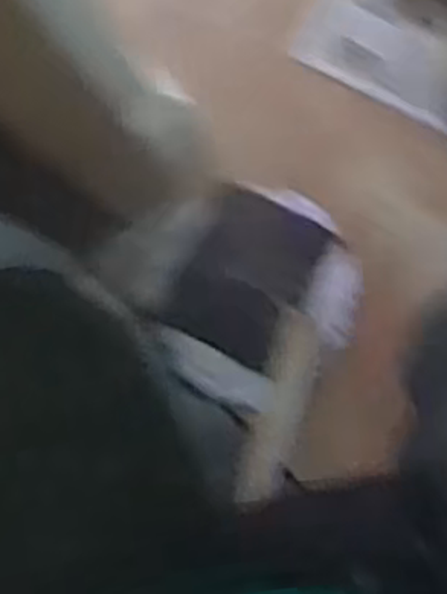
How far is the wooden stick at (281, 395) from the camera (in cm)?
89.0
